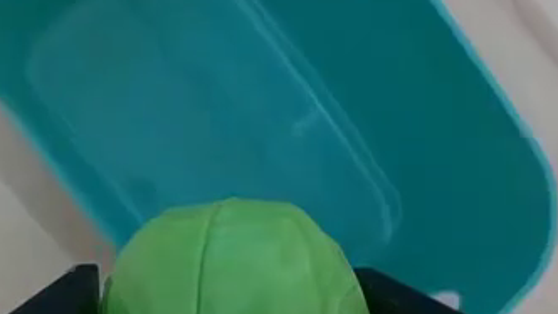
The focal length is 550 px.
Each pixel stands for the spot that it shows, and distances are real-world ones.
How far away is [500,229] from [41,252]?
0.147 metres

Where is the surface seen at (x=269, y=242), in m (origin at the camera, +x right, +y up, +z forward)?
(-0.002, -0.015, 0.095)

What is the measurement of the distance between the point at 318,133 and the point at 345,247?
4.1 centimetres

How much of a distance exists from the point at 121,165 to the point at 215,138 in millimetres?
33

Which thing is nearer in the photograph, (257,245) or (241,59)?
(257,245)

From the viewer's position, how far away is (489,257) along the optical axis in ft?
0.607

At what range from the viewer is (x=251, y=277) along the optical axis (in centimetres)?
9.0

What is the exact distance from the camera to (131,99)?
178 millimetres

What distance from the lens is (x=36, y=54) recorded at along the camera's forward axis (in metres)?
0.165

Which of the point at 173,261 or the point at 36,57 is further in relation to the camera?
the point at 36,57

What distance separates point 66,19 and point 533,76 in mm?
176

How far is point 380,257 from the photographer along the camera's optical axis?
20.1cm

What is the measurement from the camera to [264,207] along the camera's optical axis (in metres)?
0.102

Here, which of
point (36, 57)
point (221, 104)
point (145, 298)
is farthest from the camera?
point (221, 104)

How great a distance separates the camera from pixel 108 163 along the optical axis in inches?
6.83

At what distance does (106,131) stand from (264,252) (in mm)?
100

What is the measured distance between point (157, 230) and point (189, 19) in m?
0.109

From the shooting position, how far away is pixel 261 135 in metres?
0.191

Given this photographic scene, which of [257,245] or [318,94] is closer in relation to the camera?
[257,245]

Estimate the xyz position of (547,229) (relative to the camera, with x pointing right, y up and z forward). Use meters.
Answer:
(0.079, -0.022, 0.177)

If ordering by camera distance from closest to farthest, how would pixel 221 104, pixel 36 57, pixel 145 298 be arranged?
pixel 145 298 < pixel 36 57 < pixel 221 104

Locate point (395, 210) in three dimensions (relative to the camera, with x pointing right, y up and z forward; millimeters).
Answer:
(41, -20, 204)

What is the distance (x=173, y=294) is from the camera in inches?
3.44
